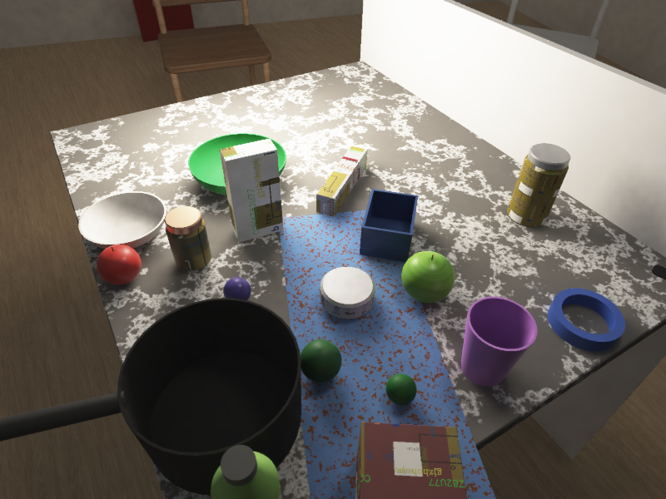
Operator: Find the distance between the box at pixel (253, 189) and the camera.
Robot: 0.78 meters
Operator: How far is the spot at (217, 417) from where the picture was taken?
Robot: 0.60 meters
Operator: camera to the spot at (255, 201) distance pls
Robot: 0.80 meters
Operator: Is the jar at pixel (538, 184) further away from the camera than the spot at (61, 144)? Write 1 for yes and 0 for no.
Robot: 0
Operator: Say whether the spot at (401, 77) sits closer to the lens than the spot at (358, 369) does. Write 1 for yes and 0 for no.
Robot: 0
Operator: what's the real distance the box at pixel (253, 189) to the ball at pixel (237, 289)
Robot: 0.17 meters
Operator: What depth would a depth sensor at the camera report for the ball at pixel (237, 289)?
Robot: 0.72 meters
Operator: Report the point-to-point distance between the jar at pixel (538, 184) and the spot at (274, 489).
Robot: 0.66 meters
